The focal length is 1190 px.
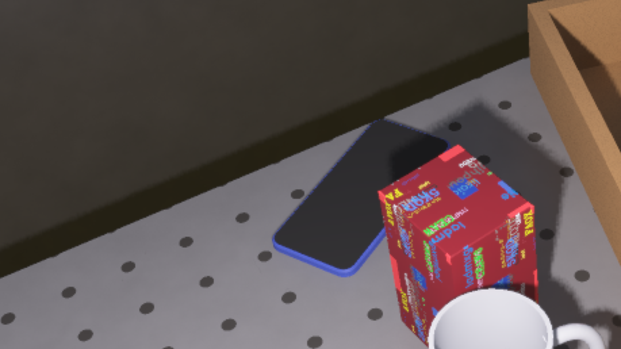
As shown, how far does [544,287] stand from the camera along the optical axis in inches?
33.69

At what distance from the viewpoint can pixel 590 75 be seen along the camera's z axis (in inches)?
39.71

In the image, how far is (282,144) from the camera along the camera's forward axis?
1.280m

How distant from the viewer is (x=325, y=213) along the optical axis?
936 millimetres

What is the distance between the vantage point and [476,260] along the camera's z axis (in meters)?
0.730

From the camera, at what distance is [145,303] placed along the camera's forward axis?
2.988ft

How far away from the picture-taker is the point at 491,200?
0.741 m

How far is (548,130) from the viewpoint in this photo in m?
0.972
